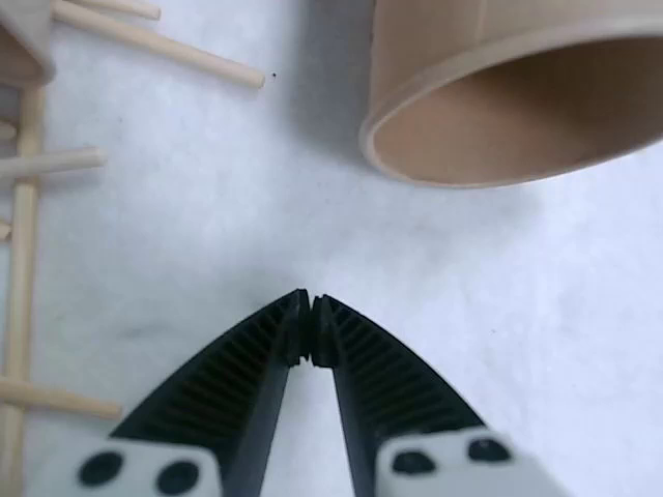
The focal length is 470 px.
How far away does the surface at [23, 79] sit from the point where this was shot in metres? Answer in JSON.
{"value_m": 0.131}
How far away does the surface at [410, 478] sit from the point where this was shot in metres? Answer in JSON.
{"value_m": 0.071}
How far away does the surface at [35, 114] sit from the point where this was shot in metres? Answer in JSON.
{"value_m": 0.132}
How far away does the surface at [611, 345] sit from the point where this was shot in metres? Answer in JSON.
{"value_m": 0.140}
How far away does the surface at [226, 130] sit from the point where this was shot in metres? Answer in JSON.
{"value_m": 0.137}
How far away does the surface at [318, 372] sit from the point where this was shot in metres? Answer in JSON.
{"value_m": 0.134}
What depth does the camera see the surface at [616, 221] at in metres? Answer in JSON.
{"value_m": 0.142}
